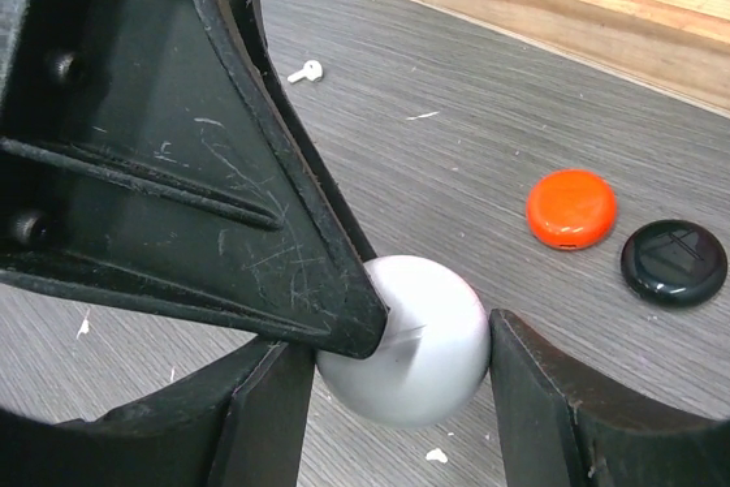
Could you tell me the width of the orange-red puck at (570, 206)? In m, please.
I'd put it at 0.048 meters.
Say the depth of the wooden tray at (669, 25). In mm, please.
About 290 millimeters from the camera.
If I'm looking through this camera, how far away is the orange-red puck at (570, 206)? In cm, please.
28.4 centimeters.
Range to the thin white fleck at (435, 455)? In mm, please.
It's about 255 millimeters away.
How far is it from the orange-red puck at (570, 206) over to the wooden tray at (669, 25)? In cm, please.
12.1 centimeters
